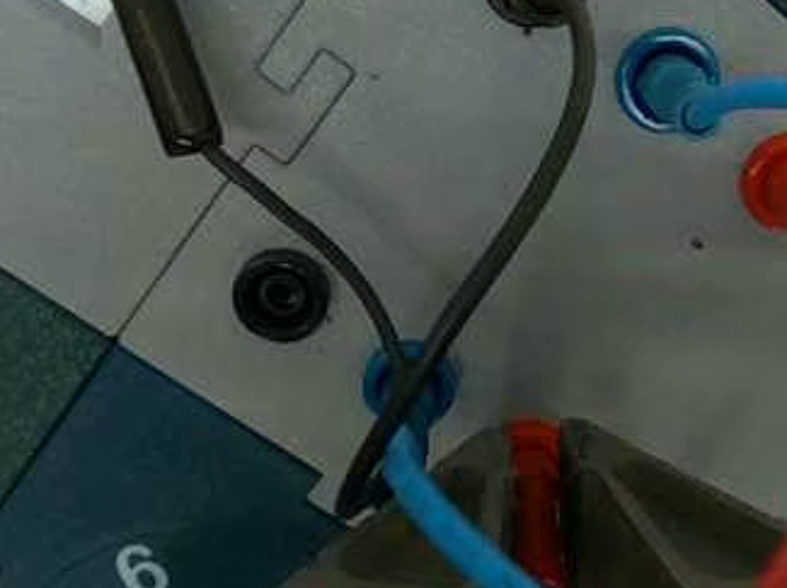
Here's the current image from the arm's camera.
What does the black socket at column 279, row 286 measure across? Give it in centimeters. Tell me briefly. Width-wise, the black socket at column 279, row 286 comes in at 1.3 centimeters.
